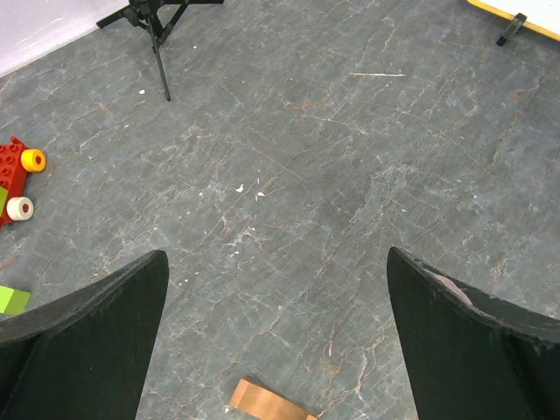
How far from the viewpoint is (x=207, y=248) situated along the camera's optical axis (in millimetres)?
412

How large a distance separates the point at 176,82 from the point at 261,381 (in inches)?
15.04

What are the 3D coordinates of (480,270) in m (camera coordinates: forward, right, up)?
(0.380, 0.203, -0.061)

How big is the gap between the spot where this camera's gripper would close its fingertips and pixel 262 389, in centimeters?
24.0

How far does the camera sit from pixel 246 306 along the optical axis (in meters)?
0.385

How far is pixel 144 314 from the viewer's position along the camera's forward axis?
0.400 feet

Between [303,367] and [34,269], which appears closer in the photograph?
[303,367]

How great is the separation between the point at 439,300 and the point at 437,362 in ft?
0.059

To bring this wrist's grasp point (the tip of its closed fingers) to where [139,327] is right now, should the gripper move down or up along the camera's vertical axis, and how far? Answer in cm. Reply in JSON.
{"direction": "down", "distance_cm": 1.8}

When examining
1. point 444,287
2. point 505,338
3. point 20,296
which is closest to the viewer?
point 505,338

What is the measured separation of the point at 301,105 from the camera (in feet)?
1.553

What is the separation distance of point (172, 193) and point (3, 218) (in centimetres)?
18.9

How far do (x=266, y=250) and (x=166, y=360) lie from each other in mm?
147

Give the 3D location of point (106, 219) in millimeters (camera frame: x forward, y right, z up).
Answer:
(436, -200, -11)

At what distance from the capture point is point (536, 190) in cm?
40.8

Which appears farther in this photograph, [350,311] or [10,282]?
[10,282]

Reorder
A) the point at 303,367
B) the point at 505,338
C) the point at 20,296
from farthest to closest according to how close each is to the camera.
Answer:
the point at 20,296
the point at 303,367
the point at 505,338

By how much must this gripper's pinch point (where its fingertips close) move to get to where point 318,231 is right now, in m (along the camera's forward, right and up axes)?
(0.261, 0.043, -0.004)

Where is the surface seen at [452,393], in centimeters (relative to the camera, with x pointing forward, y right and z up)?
(9.3, 4.3, -4.5)

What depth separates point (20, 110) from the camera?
50.7 cm

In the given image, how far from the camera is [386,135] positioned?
1.471 ft

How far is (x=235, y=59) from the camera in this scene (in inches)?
20.08

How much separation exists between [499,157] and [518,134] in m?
0.042

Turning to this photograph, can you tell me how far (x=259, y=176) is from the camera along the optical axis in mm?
440

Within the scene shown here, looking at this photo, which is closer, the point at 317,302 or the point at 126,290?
the point at 126,290

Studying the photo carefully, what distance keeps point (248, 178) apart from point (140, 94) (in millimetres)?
198

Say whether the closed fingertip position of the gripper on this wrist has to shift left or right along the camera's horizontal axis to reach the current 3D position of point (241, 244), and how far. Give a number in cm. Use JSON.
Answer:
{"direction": "left", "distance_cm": 4.1}
